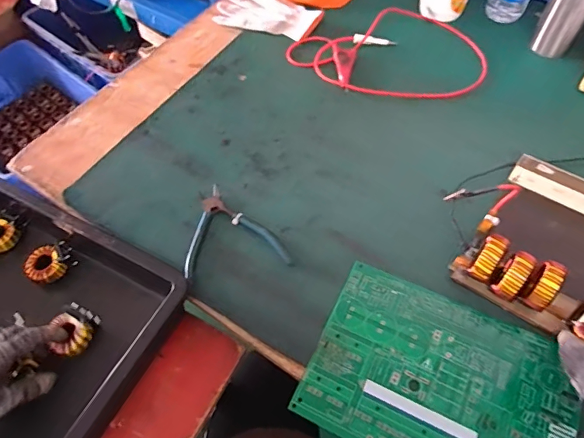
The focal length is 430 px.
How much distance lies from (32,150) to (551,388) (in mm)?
708

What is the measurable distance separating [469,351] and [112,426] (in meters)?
0.384

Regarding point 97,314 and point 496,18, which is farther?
point 496,18

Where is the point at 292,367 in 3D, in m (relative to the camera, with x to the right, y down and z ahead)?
(0.001, 0.156, 0.454)

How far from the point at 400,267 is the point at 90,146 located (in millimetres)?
464

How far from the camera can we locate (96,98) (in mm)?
675

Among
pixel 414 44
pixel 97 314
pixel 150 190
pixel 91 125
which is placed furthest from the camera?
pixel 414 44

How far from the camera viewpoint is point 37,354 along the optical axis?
479 millimetres

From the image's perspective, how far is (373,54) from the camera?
72.3 cm

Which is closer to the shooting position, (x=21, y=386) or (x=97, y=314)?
(x=21, y=386)

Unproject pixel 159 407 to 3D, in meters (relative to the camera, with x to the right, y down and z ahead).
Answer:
(-0.143, 0.202, 0.463)

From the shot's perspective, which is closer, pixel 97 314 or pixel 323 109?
pixel 97 314

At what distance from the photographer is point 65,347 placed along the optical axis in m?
0.472

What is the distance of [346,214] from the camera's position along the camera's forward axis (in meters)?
0.554

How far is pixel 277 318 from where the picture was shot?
18.91 inches

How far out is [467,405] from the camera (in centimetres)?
42.8

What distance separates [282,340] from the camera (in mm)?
469

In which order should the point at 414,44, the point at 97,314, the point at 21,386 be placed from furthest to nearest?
the point at 414,44 → the point at 97,314 → the point at 21,386

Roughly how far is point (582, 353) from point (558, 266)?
95 mm

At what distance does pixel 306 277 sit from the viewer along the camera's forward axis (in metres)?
0.506

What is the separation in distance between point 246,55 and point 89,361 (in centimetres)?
51.6

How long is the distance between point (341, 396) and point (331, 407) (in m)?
0.015

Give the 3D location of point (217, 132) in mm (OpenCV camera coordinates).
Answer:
(-109, -126, 629)
